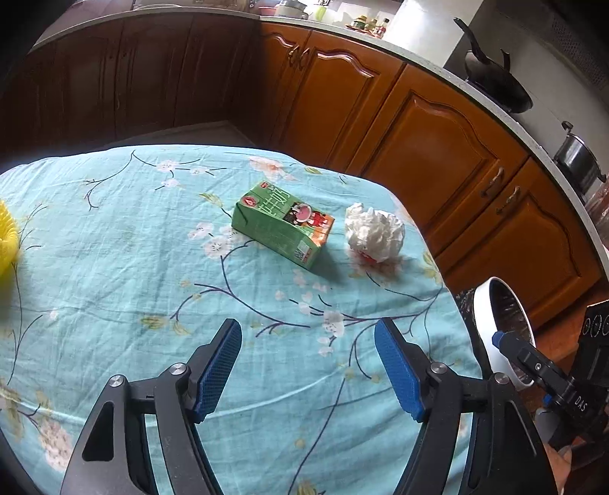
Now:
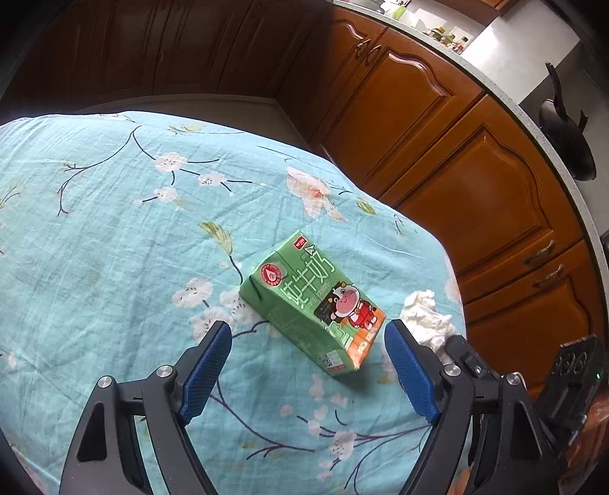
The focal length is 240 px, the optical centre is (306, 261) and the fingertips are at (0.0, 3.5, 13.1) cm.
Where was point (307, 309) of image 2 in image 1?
[277, 217]
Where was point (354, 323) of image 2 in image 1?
[311, 224]
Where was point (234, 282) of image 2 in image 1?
[227, 221]
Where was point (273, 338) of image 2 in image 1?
[260, 249]
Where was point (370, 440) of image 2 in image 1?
[357, 321]
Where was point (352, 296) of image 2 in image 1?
[306, 209]
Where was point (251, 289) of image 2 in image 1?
[238, 215]
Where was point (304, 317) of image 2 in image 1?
[276, 220]
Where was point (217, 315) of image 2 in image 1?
[219, 239]
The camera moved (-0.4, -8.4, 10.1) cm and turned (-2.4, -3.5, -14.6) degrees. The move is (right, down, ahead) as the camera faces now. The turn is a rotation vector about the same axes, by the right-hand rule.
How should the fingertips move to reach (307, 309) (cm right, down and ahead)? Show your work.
Same point in image 1: (277, 217)
Lens distortion: small
Corrected for the turn = (277, 217) rotated by (2.4, 3.5, 14.6) degrees = (305, 203)
Disparity in y = 203 - 309 = -106 px
Pixels from centre = 203 - 261 = -58 px
Depth = (focal length * move down - pixels from centre * move ahead) / disparity = (240 * (-8.4) - (-58) * 10.1) / (-106) = (-2016 - (-585.8)) / (-106) = -1430.2 / (-106) = 13.5 cm
Right of the camera = (x - centre x) * depth / focal length = (307 - 306) * 13.5 / 240 = 0.1 cm
Down from the camera = (y - centre y) * depth / focal length = (309 - 261) * 13.5 / 240 = 2.7 cm
Offset = (right, down, depth) - fingertips = (0.1, 2.7, 13.5) - (0.0, 3.5, 13.1) = (0.1, -0.8, 0.4) cm
Would the fingertips close on that exact spot? maybe
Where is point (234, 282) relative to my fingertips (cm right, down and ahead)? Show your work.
Same point in image 1: (227, 221)
Lens distortion: small
Corrected for the turn = (227, 221) rotated by (2.4, 3.5, 14.6) degrees = (256, 195)
Disparity in y = 195 - 282 = -87 px
Pixels from centre = 195 - 261 = -66 px
Depth = (focal length * move down - pixels from centre * move ahead) / disparity = (240 * (-8.4) - (-66) * 10.1) / (-87) = (-2016 - (-666.6)) / (-87) = -1349.4 / (-87) = 15.5 cm
Right of the camera ~ -4.8 cm
Down from the camera ~ 1.4 cm
Offset = (right, down, depth) - fingertips = (-4.8, 1.4, 15.5) - (0.0, 3.5, 13.1) = (-4.8, -2.1, 2.4) cm
Would the fingertips close on that exact spot? no
